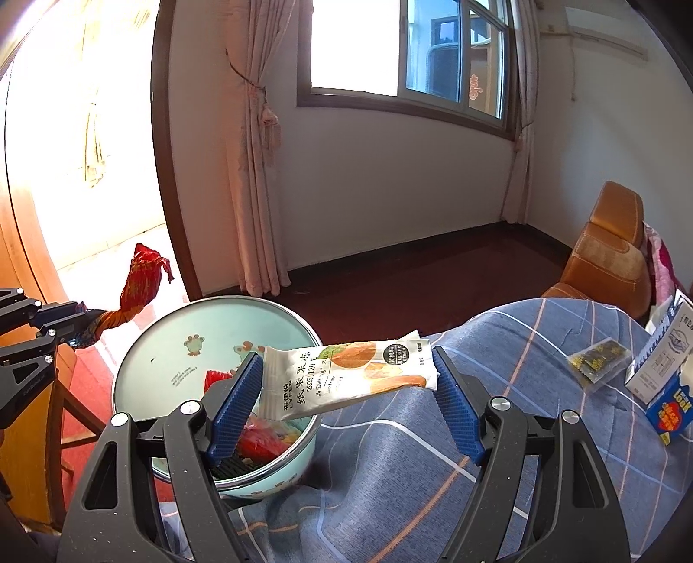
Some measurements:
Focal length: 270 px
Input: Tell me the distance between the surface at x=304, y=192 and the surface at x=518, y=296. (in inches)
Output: 53.0 inches or so.
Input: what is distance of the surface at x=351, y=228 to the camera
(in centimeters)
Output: 135.3 centimeters or so.
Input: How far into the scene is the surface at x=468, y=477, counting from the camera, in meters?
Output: 0.127 meters, roughly.
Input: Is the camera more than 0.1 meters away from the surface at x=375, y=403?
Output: Yes
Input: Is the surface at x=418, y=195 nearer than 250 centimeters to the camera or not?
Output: Yes
